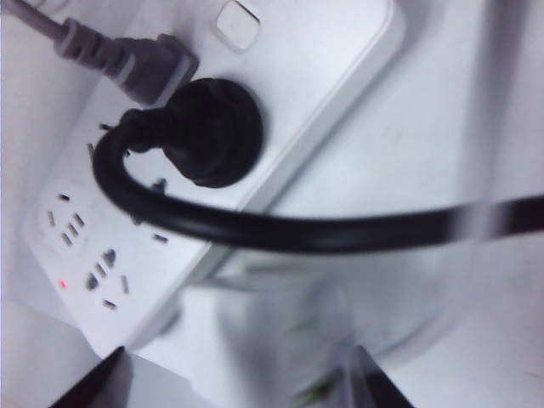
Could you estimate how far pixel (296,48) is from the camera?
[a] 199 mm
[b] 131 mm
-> b
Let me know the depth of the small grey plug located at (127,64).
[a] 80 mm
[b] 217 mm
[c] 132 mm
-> c
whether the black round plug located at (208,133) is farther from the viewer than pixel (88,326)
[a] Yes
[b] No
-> b
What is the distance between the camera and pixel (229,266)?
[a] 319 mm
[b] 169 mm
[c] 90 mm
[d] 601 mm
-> b
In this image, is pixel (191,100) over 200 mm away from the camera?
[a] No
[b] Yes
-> a
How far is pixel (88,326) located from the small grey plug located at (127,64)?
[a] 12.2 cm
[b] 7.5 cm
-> a
